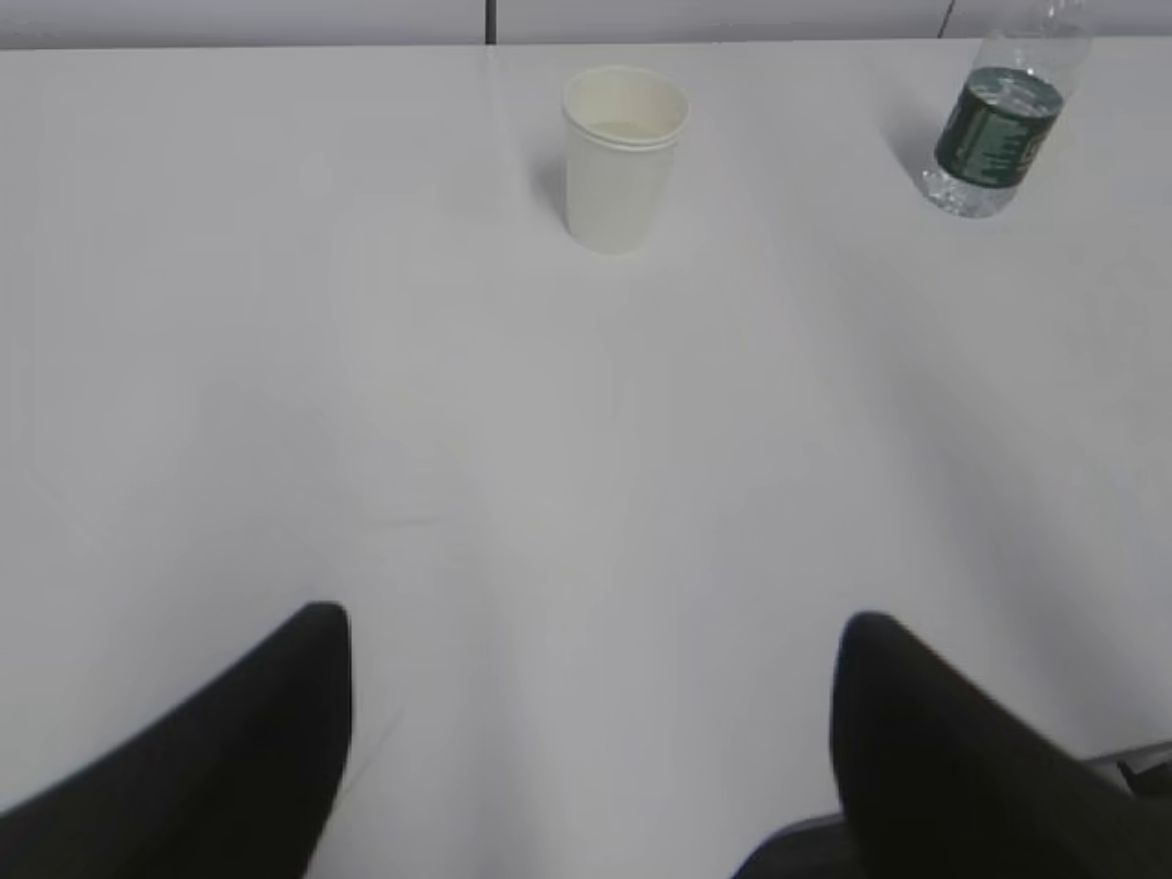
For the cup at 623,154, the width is 6.1 centimetres.
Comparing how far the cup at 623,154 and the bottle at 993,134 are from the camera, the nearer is the cup.
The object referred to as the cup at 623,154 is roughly 10.2 centimetres long.
